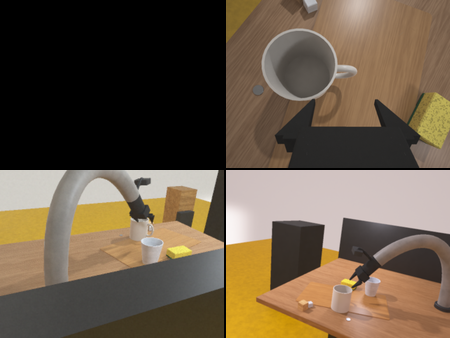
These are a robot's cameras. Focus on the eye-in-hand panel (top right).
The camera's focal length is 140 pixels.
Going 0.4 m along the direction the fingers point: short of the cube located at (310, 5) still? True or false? False
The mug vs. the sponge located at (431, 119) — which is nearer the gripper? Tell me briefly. the mug
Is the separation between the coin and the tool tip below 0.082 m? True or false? False
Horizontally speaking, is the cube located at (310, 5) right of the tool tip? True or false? False
